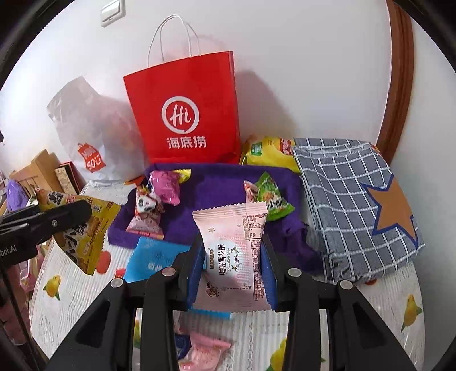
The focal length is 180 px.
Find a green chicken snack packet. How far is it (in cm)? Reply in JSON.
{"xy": [279, 207], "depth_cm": 28.3}
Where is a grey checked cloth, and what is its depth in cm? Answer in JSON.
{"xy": [335, 168], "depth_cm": 35.1}
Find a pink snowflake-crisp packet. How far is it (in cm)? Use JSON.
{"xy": [231, 285], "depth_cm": 9.8}
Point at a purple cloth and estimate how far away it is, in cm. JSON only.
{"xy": [213, 184], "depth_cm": 38.6}
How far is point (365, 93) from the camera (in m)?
0.324
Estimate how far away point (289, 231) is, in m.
0.257
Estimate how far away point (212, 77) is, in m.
0.256
